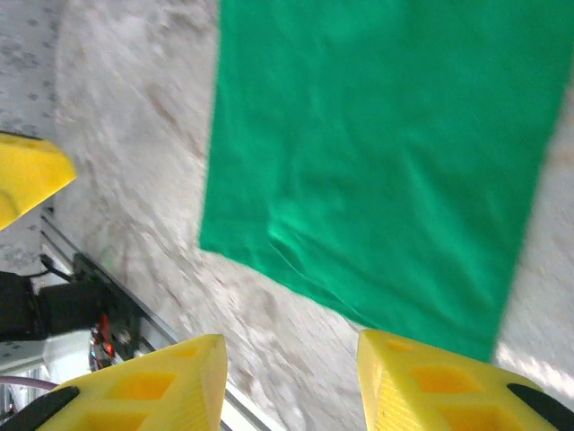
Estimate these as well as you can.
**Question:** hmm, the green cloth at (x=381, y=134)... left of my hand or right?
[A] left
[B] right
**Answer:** B

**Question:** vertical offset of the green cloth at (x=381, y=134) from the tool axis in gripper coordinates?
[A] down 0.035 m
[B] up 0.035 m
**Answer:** B

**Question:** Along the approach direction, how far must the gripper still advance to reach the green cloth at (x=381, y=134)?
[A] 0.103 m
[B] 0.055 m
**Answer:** A

